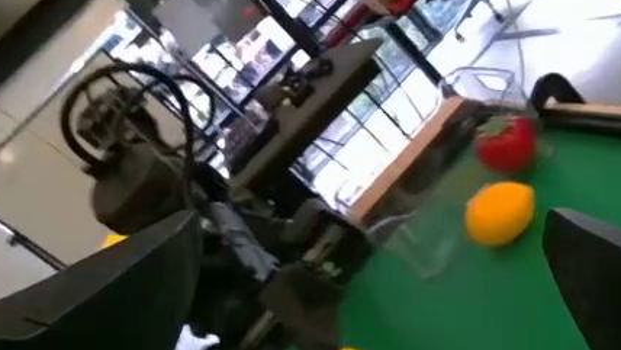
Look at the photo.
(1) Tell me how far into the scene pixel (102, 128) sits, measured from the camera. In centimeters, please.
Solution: 35.9 cm.
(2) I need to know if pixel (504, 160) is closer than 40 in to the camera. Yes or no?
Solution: Yes.
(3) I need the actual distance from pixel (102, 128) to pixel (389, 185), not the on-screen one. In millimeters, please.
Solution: 509 mm.
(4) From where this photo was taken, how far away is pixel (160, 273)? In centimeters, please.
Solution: 8.7 cm.
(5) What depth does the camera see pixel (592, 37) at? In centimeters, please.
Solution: 228.9 cm.
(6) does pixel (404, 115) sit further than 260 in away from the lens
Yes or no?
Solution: No.
